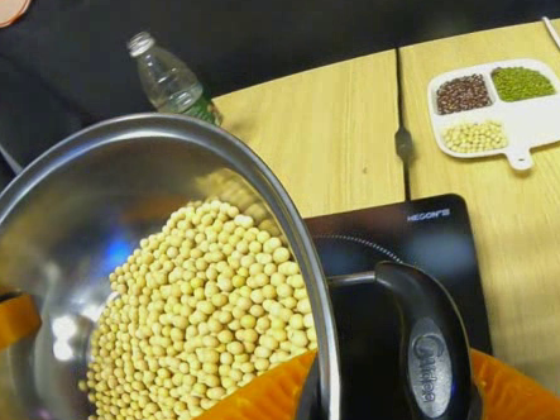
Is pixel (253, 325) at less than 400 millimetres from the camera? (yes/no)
Yes
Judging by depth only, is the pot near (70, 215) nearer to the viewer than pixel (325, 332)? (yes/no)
No
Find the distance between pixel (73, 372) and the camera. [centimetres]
Approx. 22.7 centimetres
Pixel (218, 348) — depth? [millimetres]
Approx. 181 millimetres
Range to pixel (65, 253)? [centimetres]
Approx. 24.3 centimetres
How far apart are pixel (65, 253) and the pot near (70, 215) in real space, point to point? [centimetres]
Approx. 3.1 centimetres
